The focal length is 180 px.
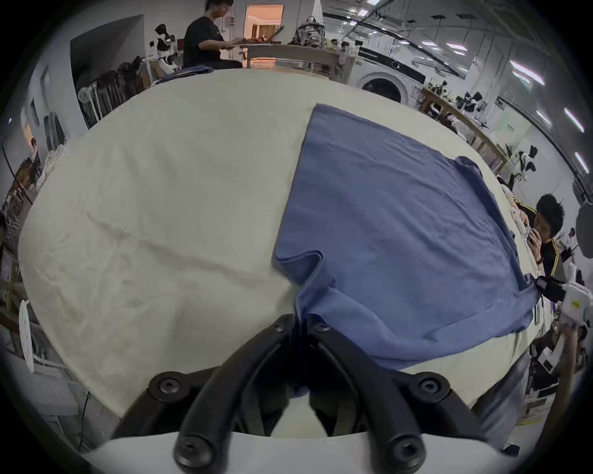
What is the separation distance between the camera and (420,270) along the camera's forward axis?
0.582ft

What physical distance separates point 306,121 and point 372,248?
0.846 feet

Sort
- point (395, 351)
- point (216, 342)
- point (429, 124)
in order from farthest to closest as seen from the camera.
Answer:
point (429, 124) > point (395, 351) > point (216, 342)

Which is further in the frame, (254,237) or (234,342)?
(254,237)

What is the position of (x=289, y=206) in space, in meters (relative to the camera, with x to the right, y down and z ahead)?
(-0.007, -0.032, 0.179)

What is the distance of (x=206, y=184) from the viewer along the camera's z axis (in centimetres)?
17.3

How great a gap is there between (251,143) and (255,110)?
0.13 metres

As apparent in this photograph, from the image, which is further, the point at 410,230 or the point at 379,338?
the point at 410,230

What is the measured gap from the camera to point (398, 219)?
0.20 m

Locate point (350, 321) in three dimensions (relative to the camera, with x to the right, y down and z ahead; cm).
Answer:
(4.7, 7.4, 13.9)

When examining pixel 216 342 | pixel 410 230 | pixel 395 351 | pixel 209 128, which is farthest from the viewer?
pixel 209 128

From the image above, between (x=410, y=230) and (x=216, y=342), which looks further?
(x=410, y=230)

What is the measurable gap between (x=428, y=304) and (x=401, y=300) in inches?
1.80

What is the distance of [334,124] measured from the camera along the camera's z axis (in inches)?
11.53

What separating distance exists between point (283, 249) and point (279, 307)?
0.05 metres

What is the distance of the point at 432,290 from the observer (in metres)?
0.17

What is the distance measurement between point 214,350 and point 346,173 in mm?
243

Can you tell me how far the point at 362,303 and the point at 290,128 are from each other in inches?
10.92

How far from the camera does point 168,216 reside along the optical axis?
0.15 m

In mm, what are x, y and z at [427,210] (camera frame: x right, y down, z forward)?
(197, -41, 216)

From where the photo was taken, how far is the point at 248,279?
13.6 cm

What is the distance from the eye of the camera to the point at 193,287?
0.403ft

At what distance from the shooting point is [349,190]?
206 mm
